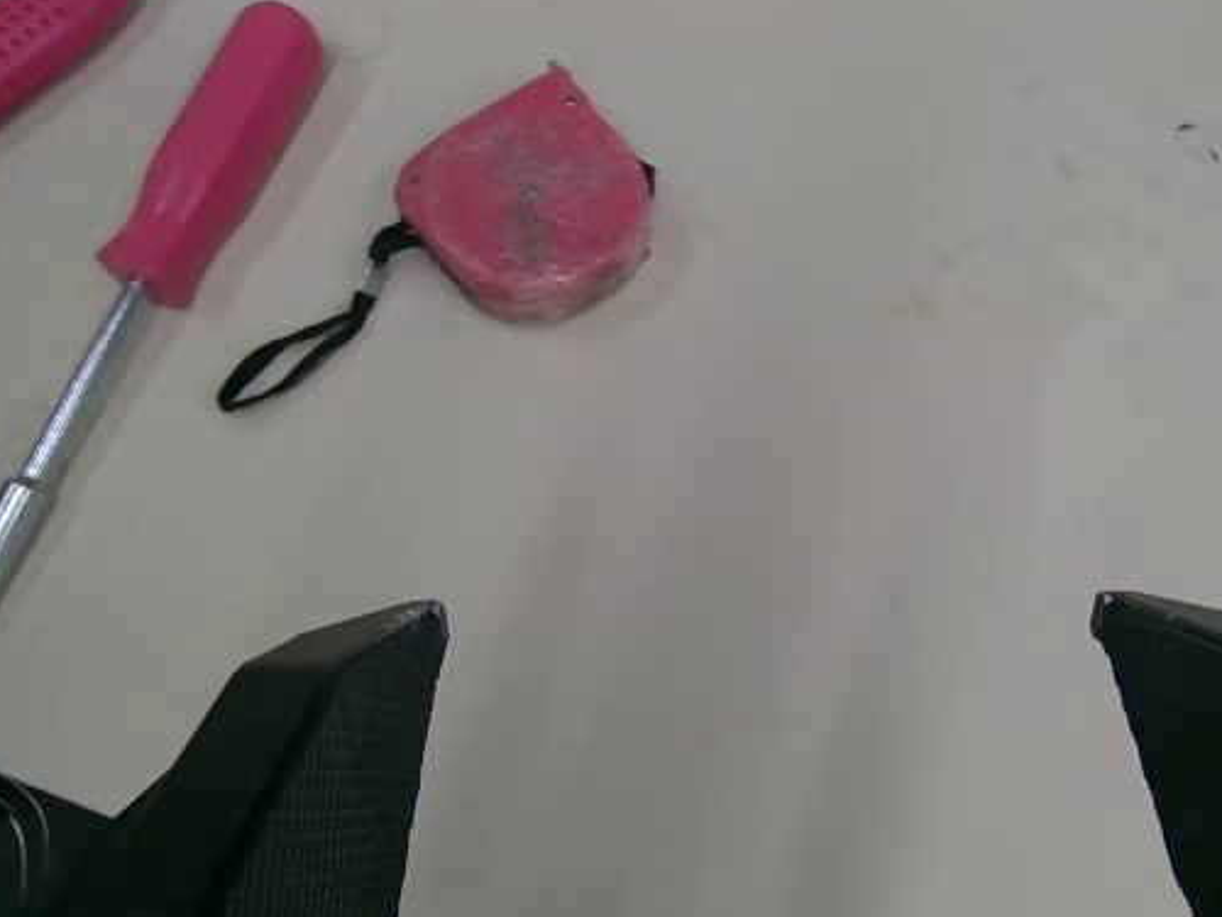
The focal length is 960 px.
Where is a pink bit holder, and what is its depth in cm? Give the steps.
Location: (531, 204)
Opposite edges: (221, 408), (630, 148)
Apparent size = sqrt((630 - 221)**2 + (408 - 148)**2) = 485 px
True size ~ 12.7 cm
Depth = focal length * true size / apparent size = 960 * 12.7 / 485 = 25.1 cm
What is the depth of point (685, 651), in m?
0.235
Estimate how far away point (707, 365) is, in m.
0.258
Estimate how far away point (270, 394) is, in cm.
24.6
